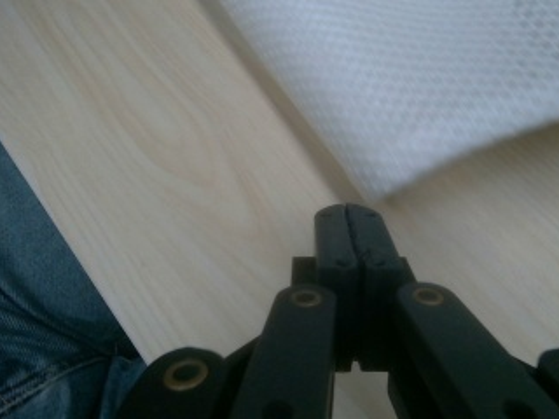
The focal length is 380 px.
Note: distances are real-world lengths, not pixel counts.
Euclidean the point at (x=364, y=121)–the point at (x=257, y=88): 49mm.
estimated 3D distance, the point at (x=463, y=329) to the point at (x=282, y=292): 33mm.
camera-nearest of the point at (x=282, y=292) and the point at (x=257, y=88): The point at (x=282, y=292).
